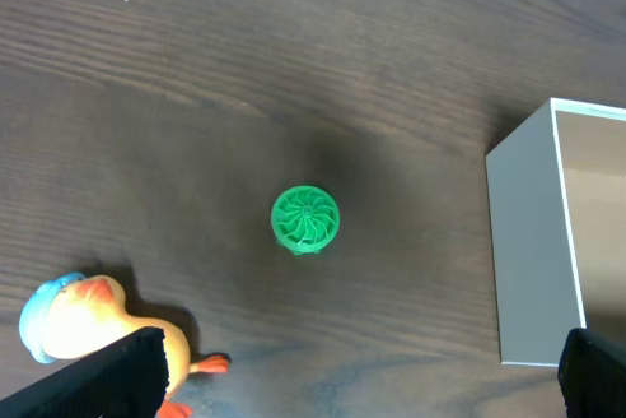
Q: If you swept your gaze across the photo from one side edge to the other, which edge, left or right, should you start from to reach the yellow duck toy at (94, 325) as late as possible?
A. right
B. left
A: A.
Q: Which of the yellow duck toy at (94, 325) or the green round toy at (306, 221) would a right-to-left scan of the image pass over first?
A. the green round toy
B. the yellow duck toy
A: A.
